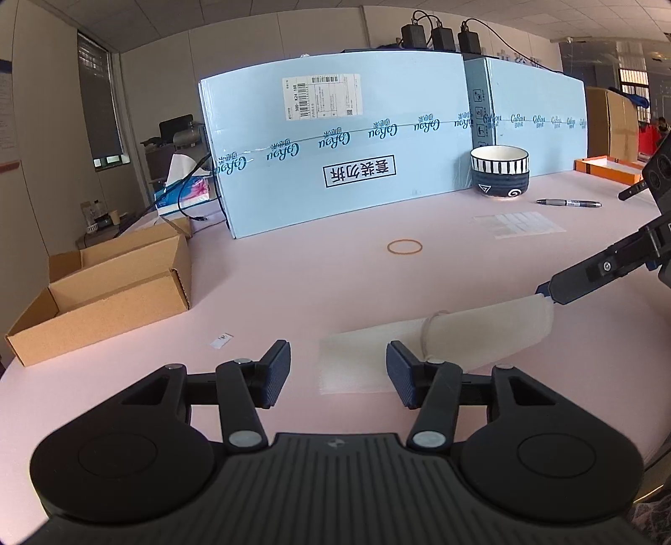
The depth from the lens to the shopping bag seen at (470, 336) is 16.9 centimetres.
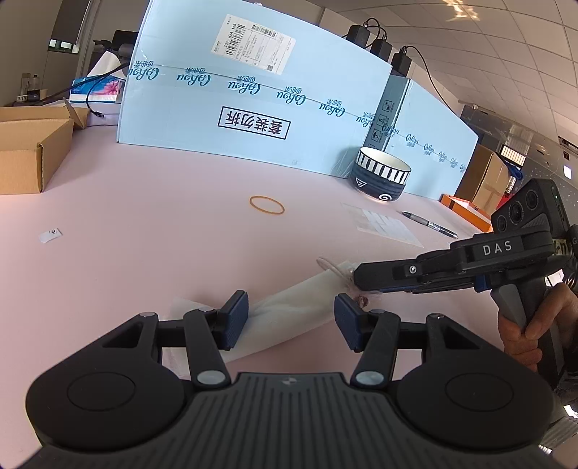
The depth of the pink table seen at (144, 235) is 19.7 centimetres.
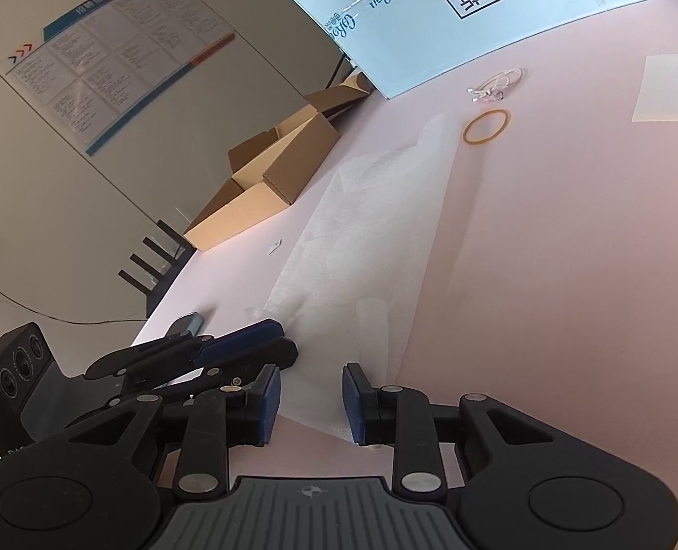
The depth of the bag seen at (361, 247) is 26.2 centimetres.
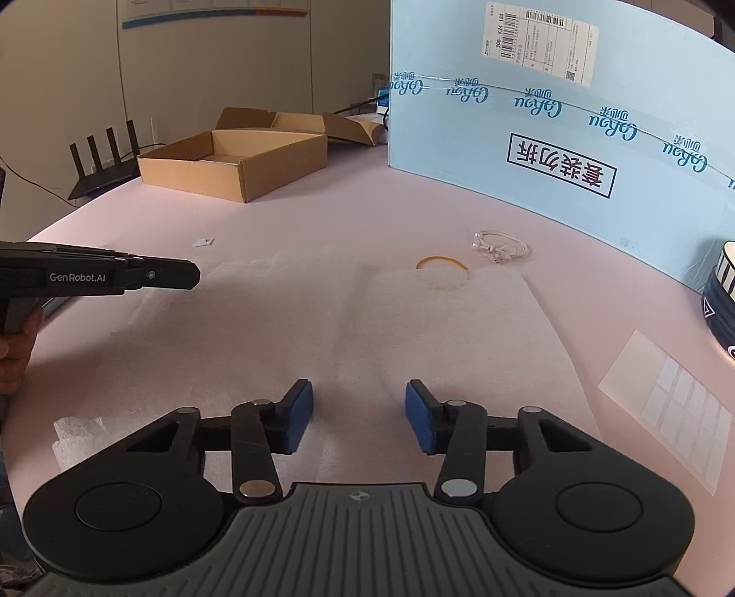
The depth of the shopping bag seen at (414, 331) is 20.7 centimetres.
